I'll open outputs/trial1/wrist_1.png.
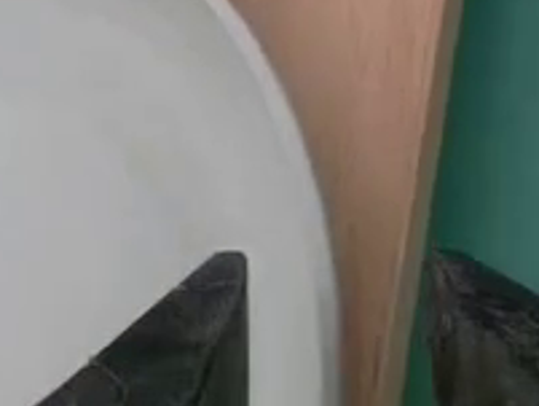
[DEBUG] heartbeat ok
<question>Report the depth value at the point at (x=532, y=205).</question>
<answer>17.7 cm</answer>
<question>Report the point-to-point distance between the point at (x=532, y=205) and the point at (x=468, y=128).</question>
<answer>2.2 cm</answer>
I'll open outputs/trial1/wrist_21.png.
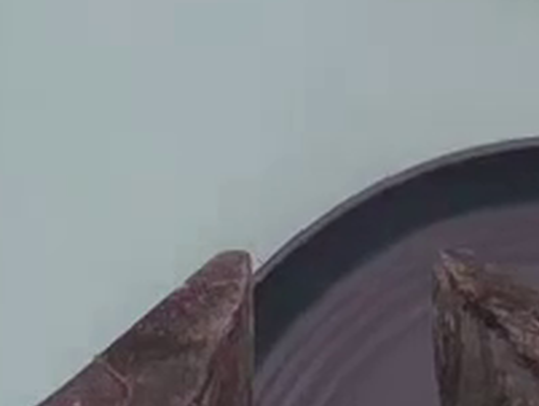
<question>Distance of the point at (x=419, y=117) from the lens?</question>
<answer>23.3 cm</answer>
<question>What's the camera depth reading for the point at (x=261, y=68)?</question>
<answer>24.6 cm</answer>
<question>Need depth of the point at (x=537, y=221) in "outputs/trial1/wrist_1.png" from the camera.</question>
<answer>17.6 cm</answer>
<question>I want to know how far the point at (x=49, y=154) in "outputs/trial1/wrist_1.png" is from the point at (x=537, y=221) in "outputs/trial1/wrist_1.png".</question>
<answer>10.1 cm</answer>
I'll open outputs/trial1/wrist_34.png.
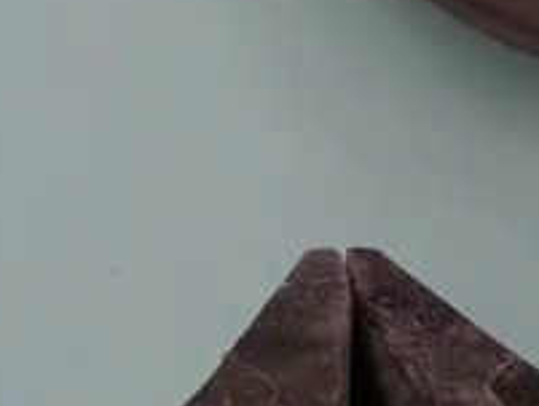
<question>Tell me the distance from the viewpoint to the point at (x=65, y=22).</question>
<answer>24.1 cm</answer>
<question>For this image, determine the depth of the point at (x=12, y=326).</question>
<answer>21.7 cm</answer>
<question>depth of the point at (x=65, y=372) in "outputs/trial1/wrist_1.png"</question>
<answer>16.6 cm</answer>
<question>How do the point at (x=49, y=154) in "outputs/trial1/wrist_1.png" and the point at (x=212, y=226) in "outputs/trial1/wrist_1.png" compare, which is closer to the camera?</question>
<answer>the point at (x=212, y=226) in "outputs/trial1/wrist_1.png"</answer>
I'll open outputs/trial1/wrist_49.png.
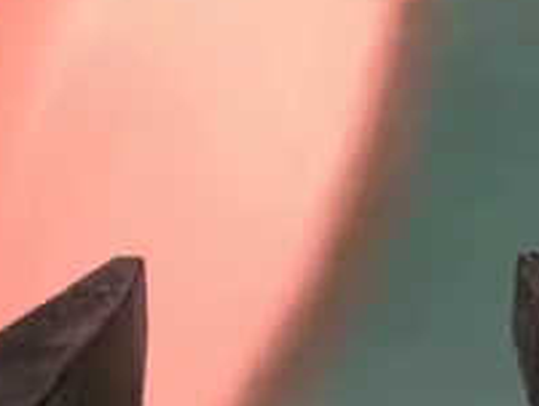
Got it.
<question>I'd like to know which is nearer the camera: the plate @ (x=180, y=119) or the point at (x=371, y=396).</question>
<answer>the plate @ (x=180, y=119)</answer>
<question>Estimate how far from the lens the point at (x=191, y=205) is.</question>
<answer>17.4 cm</answer>
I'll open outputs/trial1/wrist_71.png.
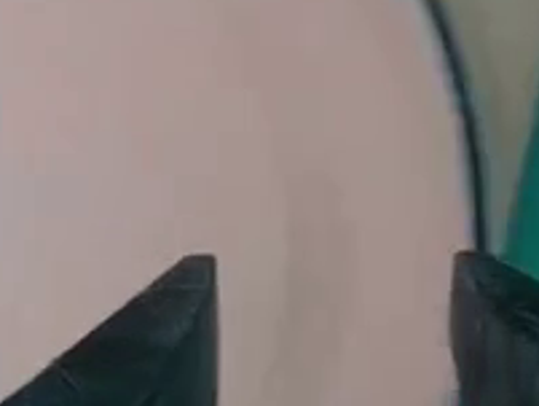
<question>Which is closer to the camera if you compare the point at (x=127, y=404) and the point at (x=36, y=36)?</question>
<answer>the point at (x=127, y=404)</answer>
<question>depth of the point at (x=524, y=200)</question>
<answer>20.1 cm</answer>
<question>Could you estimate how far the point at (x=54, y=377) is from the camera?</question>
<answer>7.3 cm</answer>
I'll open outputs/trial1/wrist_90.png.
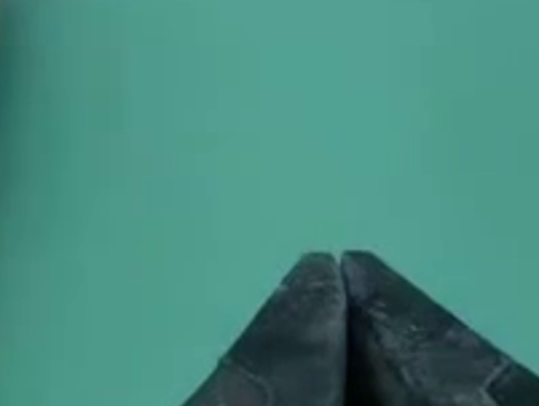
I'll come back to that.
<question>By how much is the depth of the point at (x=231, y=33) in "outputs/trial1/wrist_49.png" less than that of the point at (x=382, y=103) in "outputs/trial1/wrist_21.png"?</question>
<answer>6.1 cm</answer>
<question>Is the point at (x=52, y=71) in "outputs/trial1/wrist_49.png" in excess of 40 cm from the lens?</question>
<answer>no</answer>
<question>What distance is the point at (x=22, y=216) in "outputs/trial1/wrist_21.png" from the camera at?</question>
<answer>24.1 cm</answer>
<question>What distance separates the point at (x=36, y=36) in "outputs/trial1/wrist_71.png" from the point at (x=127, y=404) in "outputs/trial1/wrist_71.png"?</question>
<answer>13.7 cm</answer>
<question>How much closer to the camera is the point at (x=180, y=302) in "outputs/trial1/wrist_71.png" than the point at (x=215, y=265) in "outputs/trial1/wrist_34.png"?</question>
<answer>12.3 cm</answer>
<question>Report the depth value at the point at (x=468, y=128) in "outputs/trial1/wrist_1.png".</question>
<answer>18.7 cm</answer>
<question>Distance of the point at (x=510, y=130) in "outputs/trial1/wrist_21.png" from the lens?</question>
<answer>22.8 cm</answer>
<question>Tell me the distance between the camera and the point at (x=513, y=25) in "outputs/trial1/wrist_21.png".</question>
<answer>23.8 cm</answer>
